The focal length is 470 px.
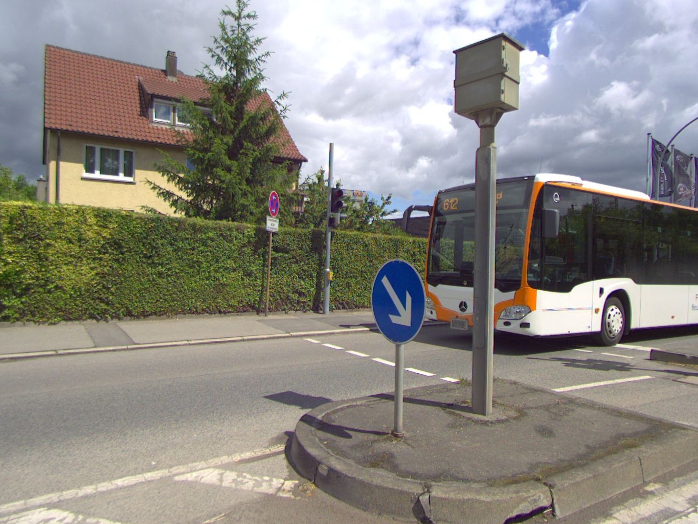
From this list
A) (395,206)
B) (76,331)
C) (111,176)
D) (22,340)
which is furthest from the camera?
(395,206)

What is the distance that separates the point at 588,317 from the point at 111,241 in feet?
30.6

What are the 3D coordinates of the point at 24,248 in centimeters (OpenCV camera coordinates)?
(-599, -24, 826)

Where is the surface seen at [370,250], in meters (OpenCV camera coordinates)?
(0.59, -0.30, 13.21)

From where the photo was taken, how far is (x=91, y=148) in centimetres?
2028

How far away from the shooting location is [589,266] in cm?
891

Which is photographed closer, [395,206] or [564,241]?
[564,241]

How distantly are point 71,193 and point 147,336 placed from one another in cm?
1520

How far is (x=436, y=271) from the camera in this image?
975cm

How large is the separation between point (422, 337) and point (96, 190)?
17446mm

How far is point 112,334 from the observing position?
7.92 metres

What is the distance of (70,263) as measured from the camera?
8.74 metres

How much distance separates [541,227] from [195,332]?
628 cm

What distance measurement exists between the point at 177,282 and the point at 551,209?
24.4 ft

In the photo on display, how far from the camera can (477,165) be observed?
409cm

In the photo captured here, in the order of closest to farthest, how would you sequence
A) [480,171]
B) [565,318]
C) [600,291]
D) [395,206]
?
1. [480,171]
2. [565,318]
3. [600,291]
4. [395,206]

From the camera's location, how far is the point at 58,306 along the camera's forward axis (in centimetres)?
866

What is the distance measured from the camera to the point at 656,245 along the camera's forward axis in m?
12.4

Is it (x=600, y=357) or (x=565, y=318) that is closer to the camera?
(x=600, y=357)

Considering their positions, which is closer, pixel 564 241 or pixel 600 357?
pixel 600 357

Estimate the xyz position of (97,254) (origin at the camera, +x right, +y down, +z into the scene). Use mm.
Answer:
(-5005, -145, 8988)

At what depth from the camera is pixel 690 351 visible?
24.5 ft

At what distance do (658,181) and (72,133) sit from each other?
28.4 metres
